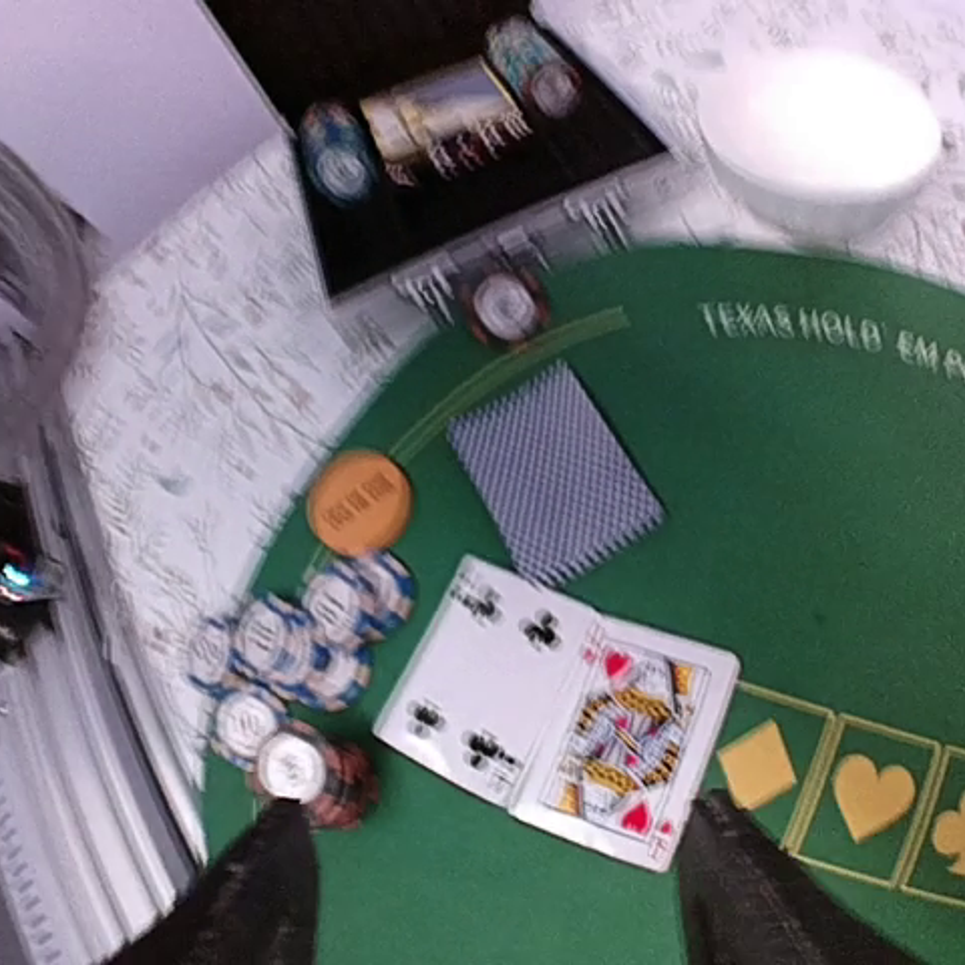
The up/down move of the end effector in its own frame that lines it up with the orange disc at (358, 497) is 5cm down.
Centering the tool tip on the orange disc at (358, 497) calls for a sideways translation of 6cm left.
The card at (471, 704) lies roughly 17cm from the fingertips.
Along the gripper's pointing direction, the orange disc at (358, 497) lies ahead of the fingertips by 22cm.
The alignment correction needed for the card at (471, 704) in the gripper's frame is 1cm left and 10cm down.
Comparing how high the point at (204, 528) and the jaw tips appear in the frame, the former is higher.
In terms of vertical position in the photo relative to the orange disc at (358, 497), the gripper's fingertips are further down.
